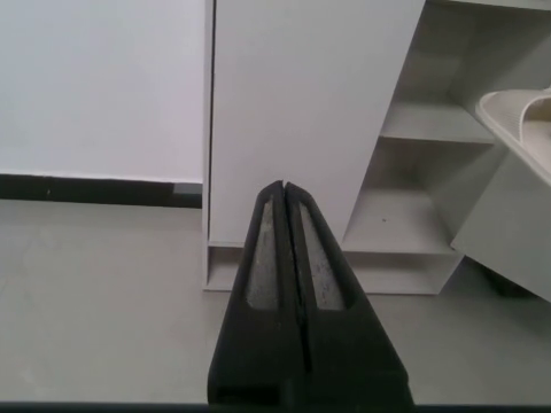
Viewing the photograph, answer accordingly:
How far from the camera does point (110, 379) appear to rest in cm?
50.5

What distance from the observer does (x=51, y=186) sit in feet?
2.31

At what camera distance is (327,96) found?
0.43m

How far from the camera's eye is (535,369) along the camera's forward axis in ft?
2.04

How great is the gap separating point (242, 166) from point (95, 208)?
0.41 meters

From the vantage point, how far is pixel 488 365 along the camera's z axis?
0.62 meters

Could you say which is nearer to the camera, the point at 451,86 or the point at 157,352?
the point at 157,352

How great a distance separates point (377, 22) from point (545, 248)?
1.214 feet

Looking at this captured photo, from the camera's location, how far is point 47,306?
56.7 centimetres

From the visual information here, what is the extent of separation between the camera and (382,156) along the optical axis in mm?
749

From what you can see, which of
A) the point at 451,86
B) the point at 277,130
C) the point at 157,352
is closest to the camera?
the point at 277,130

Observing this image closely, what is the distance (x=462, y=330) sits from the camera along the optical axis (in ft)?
2.17

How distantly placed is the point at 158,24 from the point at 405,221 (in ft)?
1.68

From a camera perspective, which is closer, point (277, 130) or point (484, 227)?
point (277, 130)

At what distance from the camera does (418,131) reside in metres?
0.53

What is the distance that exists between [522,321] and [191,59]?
0.74m

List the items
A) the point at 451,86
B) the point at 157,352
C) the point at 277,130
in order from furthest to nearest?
the point at 451,86, the point at 157,352, the point at 277,130

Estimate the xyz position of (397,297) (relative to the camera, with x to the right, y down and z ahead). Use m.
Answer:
(0.222, 0.167, 0.697)

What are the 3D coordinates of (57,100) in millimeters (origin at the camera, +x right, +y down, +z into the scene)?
(-373, -182, 617)

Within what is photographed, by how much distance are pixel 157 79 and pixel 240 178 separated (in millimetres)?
269

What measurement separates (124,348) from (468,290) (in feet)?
2.04

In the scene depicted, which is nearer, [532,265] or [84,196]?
[532,265]

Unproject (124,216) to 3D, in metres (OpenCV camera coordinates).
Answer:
(-0.300, 0.019, 0.722)
